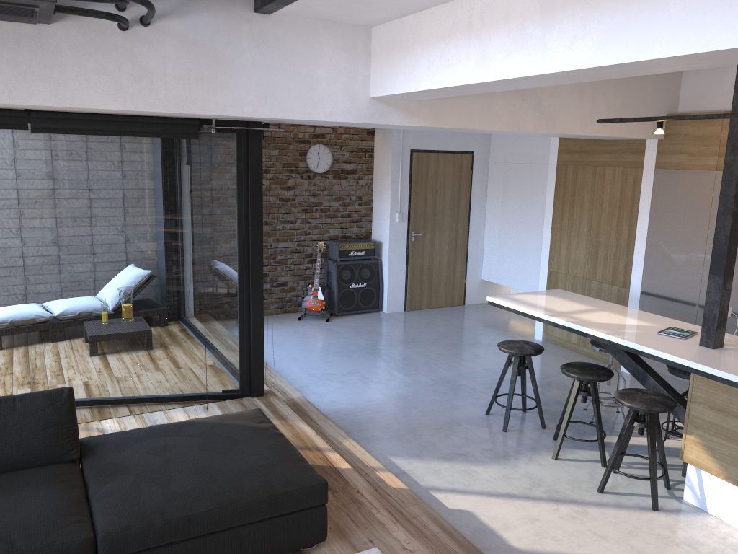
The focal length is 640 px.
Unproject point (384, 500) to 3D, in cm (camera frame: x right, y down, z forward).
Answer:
(8, 116, 348)

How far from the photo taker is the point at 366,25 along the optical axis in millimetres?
4173

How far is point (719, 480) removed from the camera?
12.3 ft

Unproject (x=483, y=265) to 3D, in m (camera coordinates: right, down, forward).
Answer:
(1.62, -0.31, 9.05)

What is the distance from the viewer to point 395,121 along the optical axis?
4.45 metres

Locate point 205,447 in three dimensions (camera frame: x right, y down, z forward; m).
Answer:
(-0.82, 0.81, 3.21)

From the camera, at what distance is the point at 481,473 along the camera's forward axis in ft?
13.9

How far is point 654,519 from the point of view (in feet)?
12.3

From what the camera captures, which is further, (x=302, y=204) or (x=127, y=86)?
(x=302, y=204)

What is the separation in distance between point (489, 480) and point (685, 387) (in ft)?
8.89

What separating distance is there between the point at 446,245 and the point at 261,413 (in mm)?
5409

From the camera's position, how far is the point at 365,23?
4.10 meters

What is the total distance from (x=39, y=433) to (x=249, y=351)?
195 centimetres

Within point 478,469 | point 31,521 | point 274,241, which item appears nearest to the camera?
point 31,521

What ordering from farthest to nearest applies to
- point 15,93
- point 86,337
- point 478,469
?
1. point 86,337
2. point 478,469
3. point 15,93

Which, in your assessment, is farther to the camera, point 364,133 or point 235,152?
point 364,133

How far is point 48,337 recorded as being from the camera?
455cm

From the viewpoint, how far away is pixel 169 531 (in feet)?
8.67

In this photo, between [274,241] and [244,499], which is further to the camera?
[274,241]

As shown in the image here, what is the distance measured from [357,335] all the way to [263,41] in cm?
405

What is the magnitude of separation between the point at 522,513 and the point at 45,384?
3.41 meters

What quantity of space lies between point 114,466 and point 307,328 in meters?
4.62

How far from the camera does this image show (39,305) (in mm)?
4489
